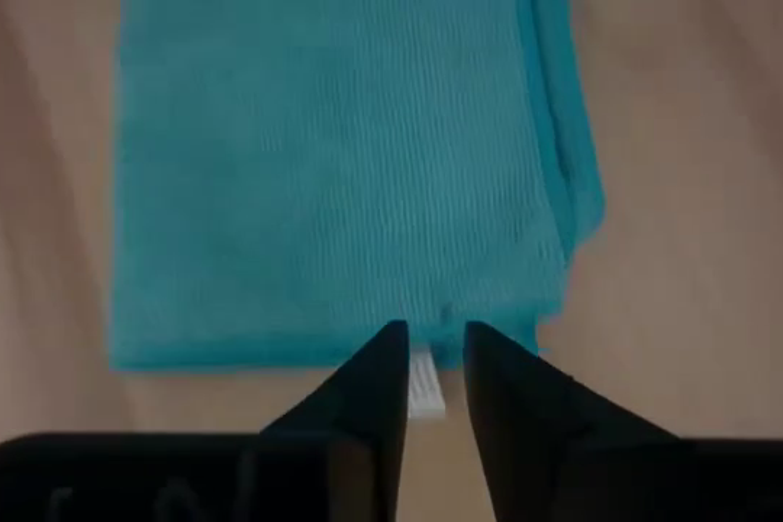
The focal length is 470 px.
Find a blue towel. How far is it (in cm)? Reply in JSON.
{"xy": [358, 189], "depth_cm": 14.8}
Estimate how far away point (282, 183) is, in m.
0.15
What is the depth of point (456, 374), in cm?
14.3
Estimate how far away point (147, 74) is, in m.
0.16
